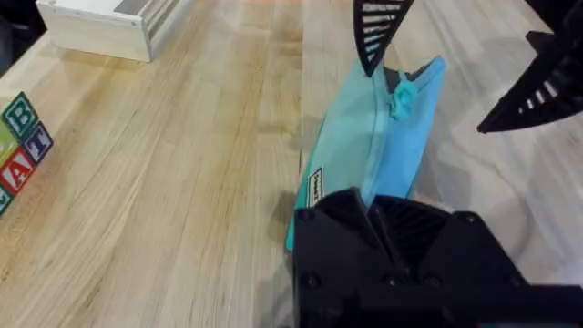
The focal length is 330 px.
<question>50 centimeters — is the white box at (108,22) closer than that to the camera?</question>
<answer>Yes</answer>
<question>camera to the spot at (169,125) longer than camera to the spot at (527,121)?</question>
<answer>Yes</answer>
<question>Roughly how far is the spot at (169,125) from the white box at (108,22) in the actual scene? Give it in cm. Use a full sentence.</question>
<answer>The Euclidean distance from the spot at (169,125) to the white box at (108,22) measures 13.9 centimeters.</answer>
